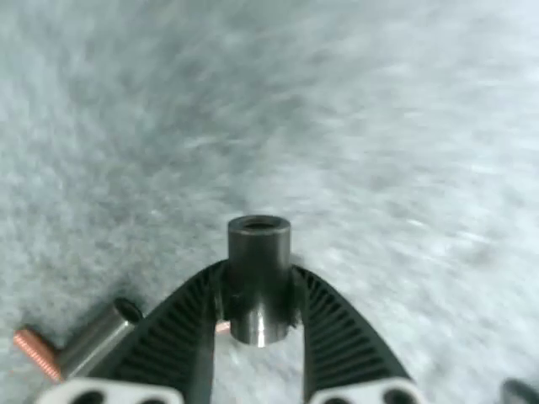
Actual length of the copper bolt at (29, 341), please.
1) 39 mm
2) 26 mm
2
